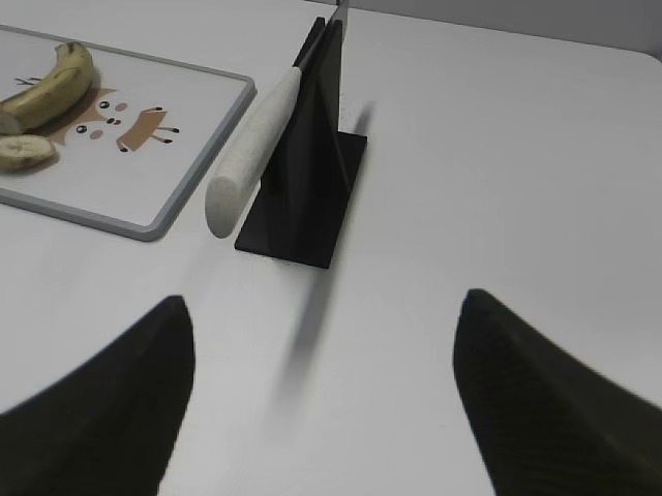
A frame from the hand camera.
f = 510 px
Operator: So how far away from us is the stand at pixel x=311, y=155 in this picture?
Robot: 39.4 centimetres
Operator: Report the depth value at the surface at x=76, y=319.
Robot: 37.2 centimetres
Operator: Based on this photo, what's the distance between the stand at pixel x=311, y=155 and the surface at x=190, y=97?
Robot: 20.9 centimetres
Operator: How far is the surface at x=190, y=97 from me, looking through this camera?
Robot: 53.4 centimetres
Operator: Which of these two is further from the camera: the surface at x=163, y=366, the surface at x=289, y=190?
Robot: The surface at x=289, y=190
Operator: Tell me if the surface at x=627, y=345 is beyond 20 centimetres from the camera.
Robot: Yes
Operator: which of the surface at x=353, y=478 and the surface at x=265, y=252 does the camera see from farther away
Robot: The surface at x=265, y=252
